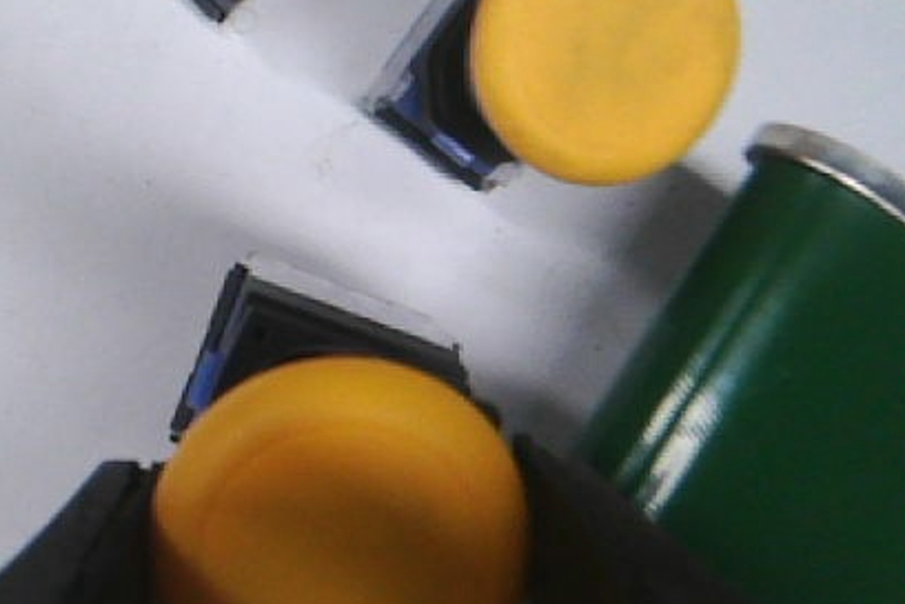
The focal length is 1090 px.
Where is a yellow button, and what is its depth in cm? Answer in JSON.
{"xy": [340, 542], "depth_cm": 11.0}
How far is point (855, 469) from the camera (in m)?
0.172
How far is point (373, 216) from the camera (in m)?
0.224
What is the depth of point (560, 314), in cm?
23.4
